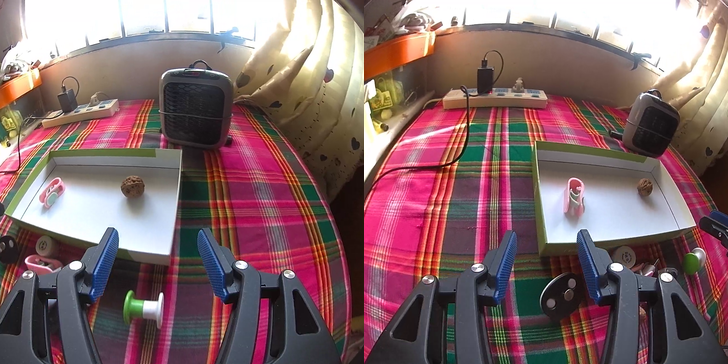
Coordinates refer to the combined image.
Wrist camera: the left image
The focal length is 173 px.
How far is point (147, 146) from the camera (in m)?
0.30
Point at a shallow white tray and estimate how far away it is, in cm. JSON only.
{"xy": [175, 196], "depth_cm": 22.1}
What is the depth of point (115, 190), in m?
0.24
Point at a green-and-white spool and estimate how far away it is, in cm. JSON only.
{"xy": [144, 308], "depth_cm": 11.6}
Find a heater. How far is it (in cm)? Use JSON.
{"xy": [196, 108], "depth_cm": 23.3}
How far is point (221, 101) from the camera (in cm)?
21.1
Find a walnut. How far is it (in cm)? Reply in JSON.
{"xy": [132, 186], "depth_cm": 21.1}
